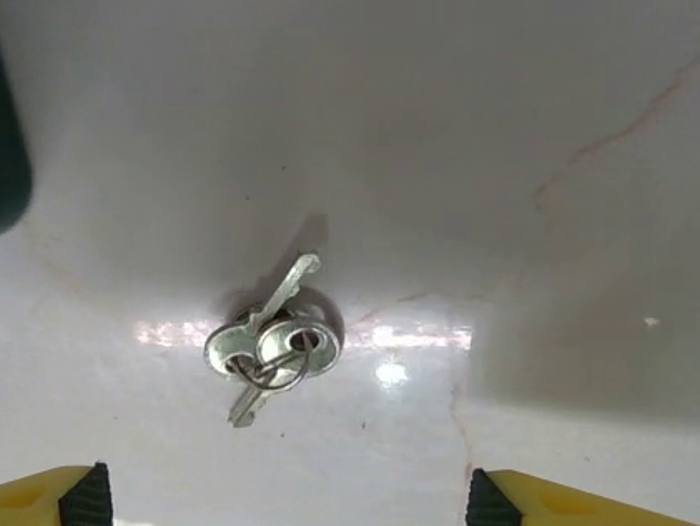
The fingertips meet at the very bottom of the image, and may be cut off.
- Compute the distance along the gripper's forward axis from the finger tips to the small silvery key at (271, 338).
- 2.5 cm
